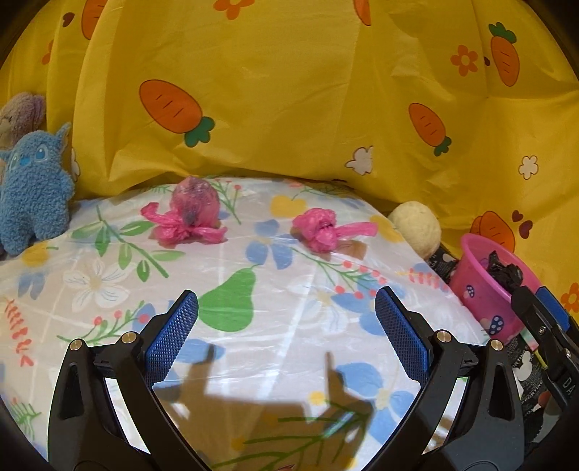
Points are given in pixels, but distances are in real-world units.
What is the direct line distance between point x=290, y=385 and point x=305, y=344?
Point x=290, y=385 and point x=305, y=344 sit about 0.045 meters from each other.
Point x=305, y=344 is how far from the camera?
The distance from the camera to point x=305, y=344 is 0.187 meters.
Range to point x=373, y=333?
From the lens, point x=373, y=333 is about 0.204 meters away.
